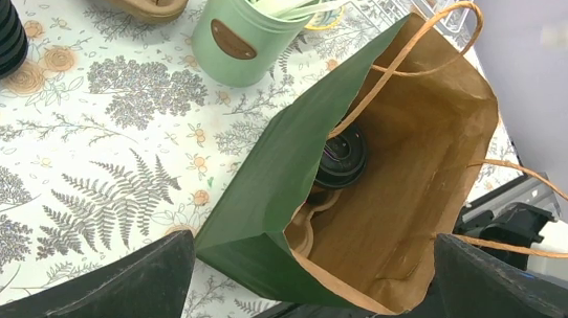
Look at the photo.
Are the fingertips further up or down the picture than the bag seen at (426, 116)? Down.
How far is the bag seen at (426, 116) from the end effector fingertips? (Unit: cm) Roughly 29.6 cm.
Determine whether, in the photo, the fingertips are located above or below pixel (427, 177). Below.
